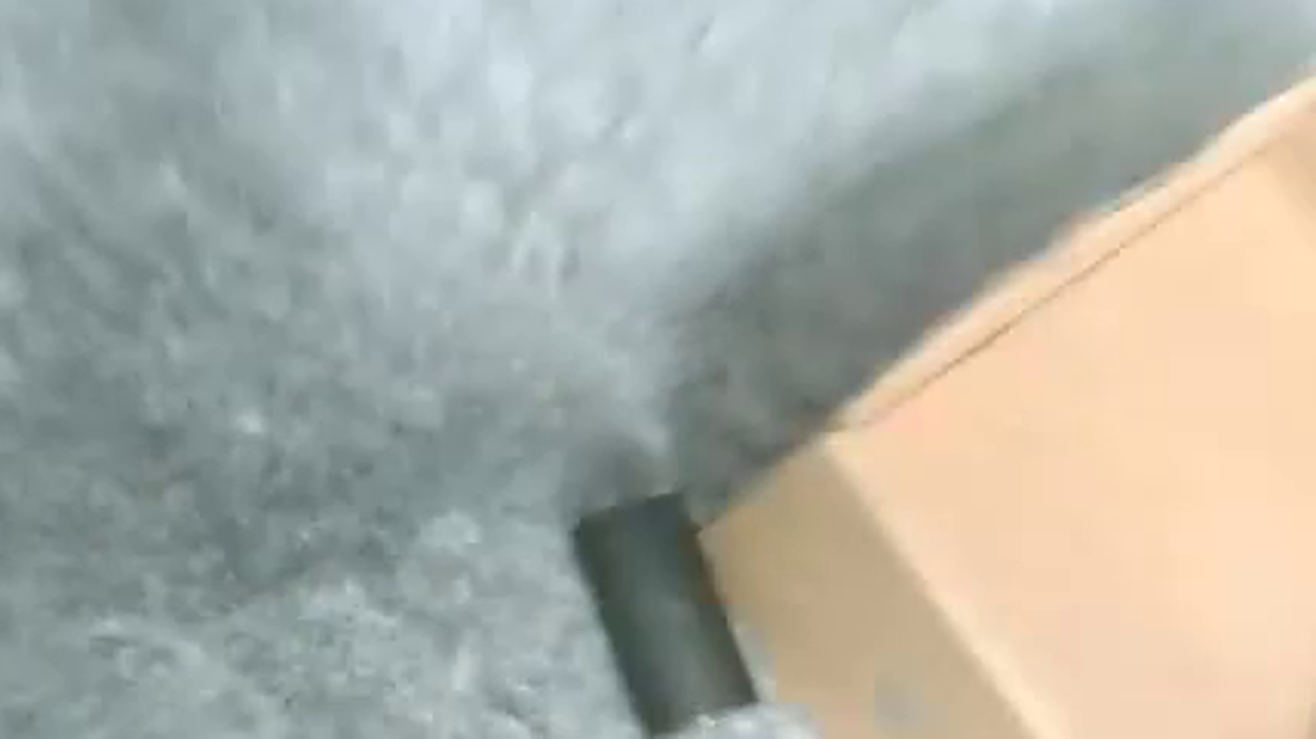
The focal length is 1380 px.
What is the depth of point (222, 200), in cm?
21.6
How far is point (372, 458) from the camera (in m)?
0.21
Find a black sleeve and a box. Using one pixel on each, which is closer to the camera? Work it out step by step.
Black sleeve: pixel (661, 614), depth: about 20.2 cm
Box: pixel (1047, 559), depth: about 23.3 cm
Compare the depths: 20.2 < 23.3
Closer: black sleeve
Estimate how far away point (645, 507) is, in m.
0.21
